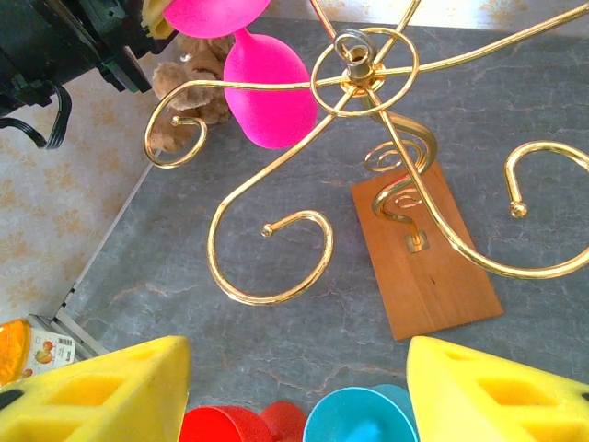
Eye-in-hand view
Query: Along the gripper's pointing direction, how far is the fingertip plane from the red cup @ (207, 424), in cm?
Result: Approximately 15.0 cm.
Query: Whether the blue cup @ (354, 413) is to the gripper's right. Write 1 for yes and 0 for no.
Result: 1
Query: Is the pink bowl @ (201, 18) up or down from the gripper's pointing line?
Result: Up.
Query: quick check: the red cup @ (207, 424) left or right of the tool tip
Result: Left.
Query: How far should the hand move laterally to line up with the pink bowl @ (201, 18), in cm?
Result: 5.9 cm left.
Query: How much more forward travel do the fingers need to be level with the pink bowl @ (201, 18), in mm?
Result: Approximately 177 mm.
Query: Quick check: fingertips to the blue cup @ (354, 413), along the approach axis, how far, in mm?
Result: Approximately 145 mm.
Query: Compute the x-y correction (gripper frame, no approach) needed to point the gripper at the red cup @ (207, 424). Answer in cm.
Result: 8.6 cm left, then 25.0 cm down.
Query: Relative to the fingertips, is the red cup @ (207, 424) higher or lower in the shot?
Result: Lower.
